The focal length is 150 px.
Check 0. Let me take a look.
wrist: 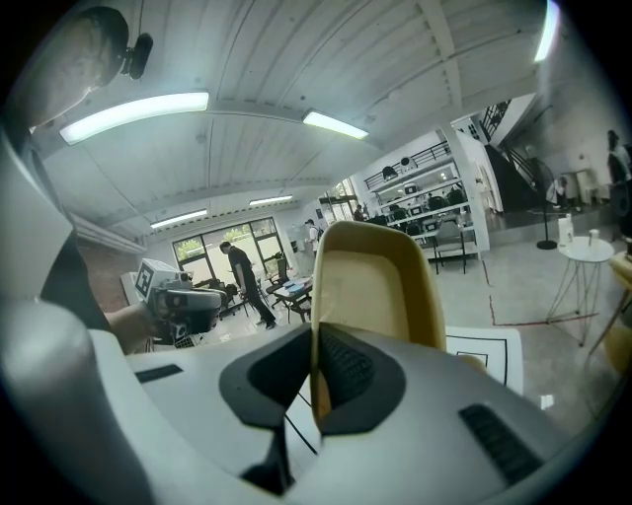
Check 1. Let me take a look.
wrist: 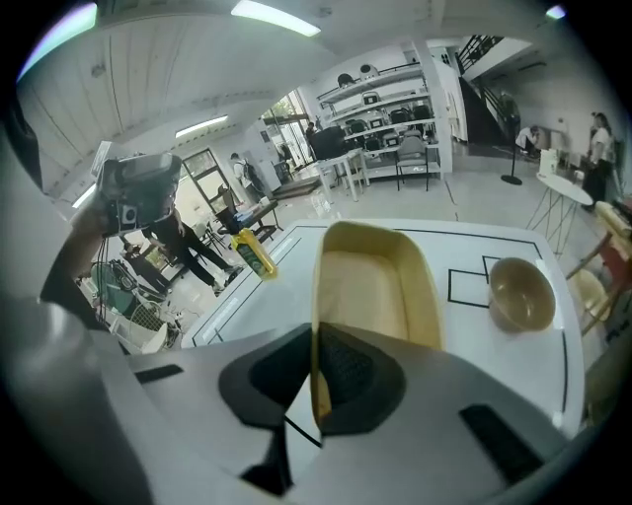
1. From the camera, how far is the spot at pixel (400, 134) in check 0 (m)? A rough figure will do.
2.5 m.
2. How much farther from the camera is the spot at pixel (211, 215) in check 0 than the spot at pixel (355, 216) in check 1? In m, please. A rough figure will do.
1.8 m.
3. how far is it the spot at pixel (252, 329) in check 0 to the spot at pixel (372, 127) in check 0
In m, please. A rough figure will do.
4.6 m.
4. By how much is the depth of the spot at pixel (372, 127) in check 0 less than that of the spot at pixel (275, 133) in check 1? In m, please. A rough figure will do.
2.6 m.
